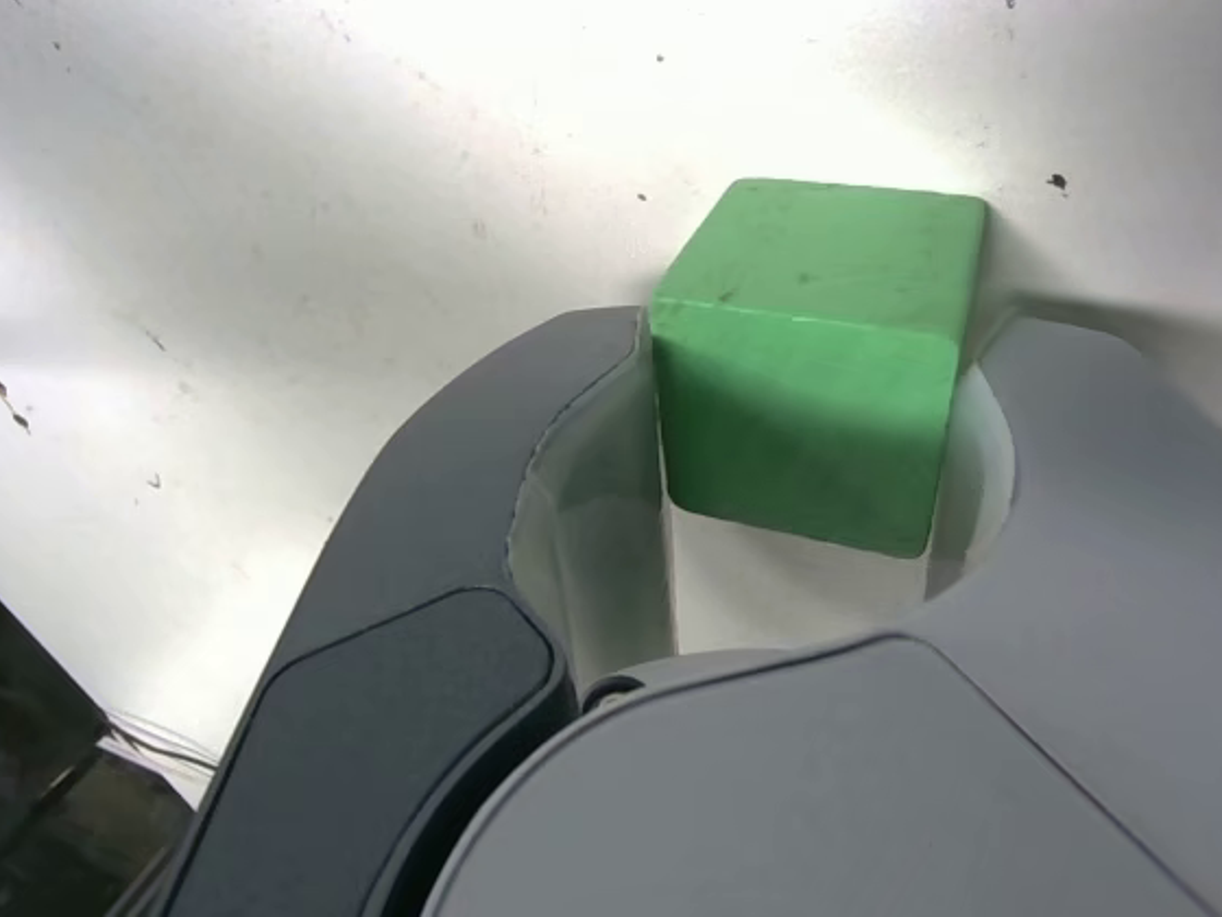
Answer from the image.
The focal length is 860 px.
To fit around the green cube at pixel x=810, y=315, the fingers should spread 3.8 cm.
